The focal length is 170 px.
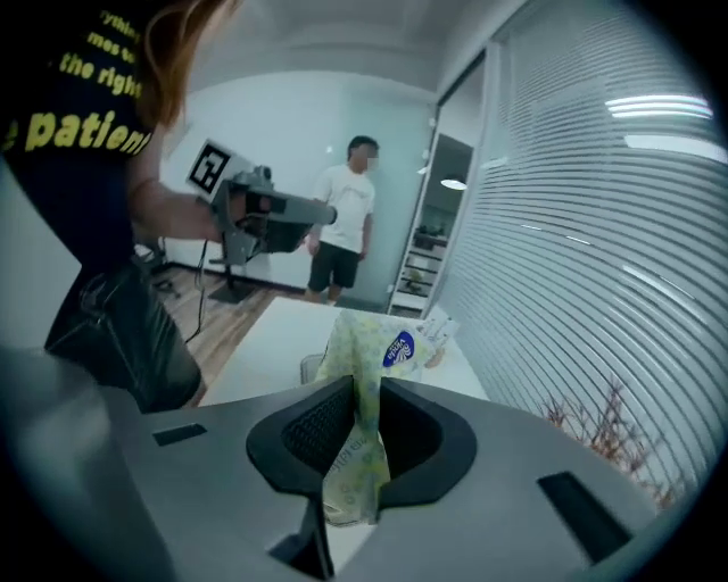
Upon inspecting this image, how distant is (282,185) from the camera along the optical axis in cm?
144.5

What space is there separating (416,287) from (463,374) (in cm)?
208.0

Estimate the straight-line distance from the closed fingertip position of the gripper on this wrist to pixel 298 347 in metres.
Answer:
0.30

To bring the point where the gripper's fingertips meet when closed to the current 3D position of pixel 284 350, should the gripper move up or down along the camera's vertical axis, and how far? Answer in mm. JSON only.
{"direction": "down", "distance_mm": 80}

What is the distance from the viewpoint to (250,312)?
1493mm

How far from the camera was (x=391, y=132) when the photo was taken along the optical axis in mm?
1235

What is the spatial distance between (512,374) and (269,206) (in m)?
0.63

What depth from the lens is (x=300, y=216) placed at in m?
0.18

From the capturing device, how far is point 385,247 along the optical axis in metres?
1.74

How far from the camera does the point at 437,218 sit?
242.6cm

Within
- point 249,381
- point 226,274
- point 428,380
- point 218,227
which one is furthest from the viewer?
point 226,274

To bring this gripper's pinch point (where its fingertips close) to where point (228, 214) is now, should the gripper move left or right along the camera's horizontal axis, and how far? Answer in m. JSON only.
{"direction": "left", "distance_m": 0.148}

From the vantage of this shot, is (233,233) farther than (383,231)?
No

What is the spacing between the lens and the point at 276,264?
178.3 centimetres

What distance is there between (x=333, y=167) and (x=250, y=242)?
4.262ft

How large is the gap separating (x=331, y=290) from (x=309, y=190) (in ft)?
3.26

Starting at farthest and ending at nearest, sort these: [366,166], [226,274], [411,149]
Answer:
[226,274] > [411,149] > [366,166]

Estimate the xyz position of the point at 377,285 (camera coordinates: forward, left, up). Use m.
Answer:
(1.963, -0.143, 0.043)

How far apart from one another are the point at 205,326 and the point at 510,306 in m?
1.97

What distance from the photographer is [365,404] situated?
95mm

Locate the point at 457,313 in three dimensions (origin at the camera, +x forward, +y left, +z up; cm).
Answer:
(68.6, -40.2, -10.2)

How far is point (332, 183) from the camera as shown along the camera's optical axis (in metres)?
1.14

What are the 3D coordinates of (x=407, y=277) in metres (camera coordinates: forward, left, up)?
(2.295, -0.587, 0.160)

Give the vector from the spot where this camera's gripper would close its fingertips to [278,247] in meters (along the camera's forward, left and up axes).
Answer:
(0.127, 0.120, 0.115)

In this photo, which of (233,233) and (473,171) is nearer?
(233,233)

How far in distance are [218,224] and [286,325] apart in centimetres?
30.3

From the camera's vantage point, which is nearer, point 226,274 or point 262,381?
point 262,381
